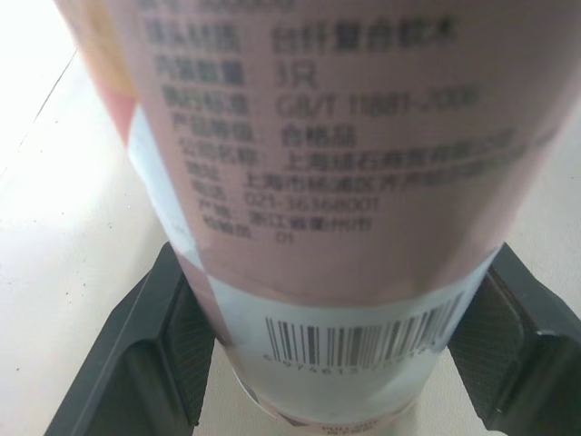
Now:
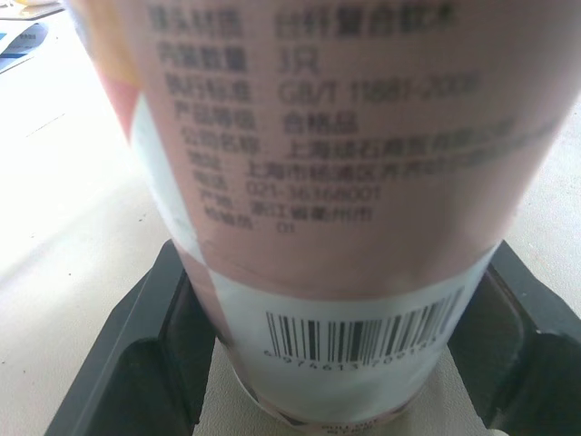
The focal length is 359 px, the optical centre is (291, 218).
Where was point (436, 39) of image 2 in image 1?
moved
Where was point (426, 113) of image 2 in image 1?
moved
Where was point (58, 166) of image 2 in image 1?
[91, 136]
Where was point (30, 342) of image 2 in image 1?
hidden
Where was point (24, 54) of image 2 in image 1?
out of view
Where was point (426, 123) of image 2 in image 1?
moved
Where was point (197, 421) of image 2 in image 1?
on the gripper
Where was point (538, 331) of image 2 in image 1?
on the gripper
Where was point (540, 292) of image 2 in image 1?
on the gripper
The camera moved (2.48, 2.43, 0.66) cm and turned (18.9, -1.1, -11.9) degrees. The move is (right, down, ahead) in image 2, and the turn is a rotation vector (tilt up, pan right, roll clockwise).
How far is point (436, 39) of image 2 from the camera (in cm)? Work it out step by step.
In image 1: it moved, so can't triangulate
Depth ≈ 3.4 cm
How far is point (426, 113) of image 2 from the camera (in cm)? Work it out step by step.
In image 1: it moved, so can't triangulate
Depth ≈ 3.8 cm
